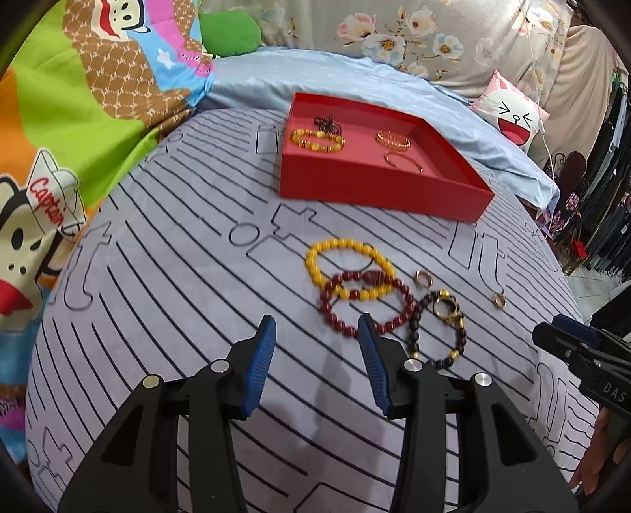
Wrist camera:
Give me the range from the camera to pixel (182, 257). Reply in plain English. Approximately 168 mm.
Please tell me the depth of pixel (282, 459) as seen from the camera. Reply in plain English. 99 mm, roughly.
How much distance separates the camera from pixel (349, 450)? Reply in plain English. I'd estimate 107 mm.
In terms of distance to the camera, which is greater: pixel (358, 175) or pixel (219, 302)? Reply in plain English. That would be pixel (358, 175).
